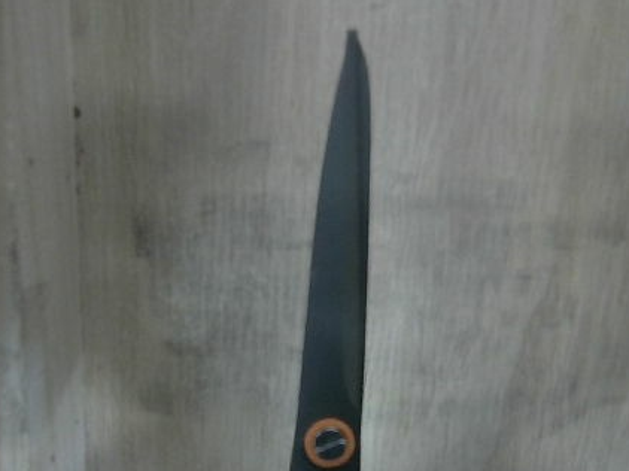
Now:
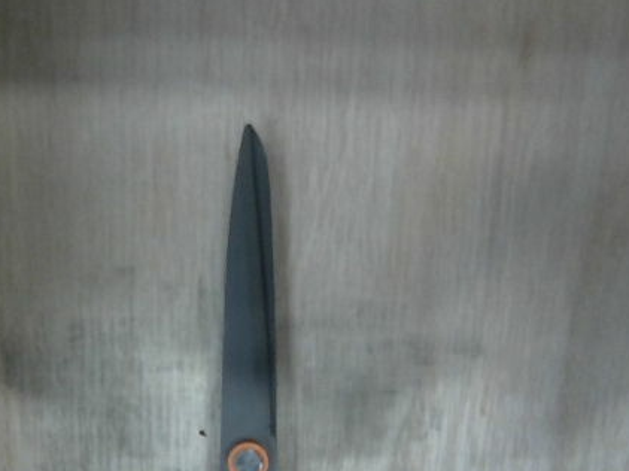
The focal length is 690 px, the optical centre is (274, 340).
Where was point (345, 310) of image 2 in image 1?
[483, 190]
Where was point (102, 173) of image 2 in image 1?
[241, 41]
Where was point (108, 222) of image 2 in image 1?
[244, 93]
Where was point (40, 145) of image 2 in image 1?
[180, 10]
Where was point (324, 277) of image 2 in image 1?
[464, 154]
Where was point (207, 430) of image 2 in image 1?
hidden
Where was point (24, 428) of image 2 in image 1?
[153, 303]
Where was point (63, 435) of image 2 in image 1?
[190, 312]
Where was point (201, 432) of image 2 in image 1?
hidden
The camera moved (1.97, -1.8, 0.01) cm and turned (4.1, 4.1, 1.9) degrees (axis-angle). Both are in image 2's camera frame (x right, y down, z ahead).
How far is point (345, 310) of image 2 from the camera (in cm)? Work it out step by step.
Match in image 1: (483, 190)
Lens distortion: small
Without the rotation = (483, 190) rotated by (-4.1, -4.1, -1.9) degrees = (424, 237)
Disparity in x = 424 - 345 = 79 px
Pixels from centre = 424 - 274 = 150 px
Depth = (focal length × move right - pixels from centre × move ahead) / disparity = (690 × 1.97 - 150 × 0.01) / 79 = (1359.3 - 1.5) / 79 = 1357.8 / 79 = 17.2 cm
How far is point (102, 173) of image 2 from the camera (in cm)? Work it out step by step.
Match in image 1: (241, 41)
Lens distortion: small
Without the rotation = (241, 41) rotated by (-4.1, -4.1, -1.9) degrees = (184, 98)
Disparity in x = 184 - 102 = 82 px
Pixels from centre = 184 - 274 = -90 px
Depth = (focal length × move right - pixels from centre × move ahead) / disparity = (690 × 1.97 - (-90) × 0.01) / 82 = (1359.3 - (-0.9)) / 82 = 1360.2 / 82 = 16.6 cm
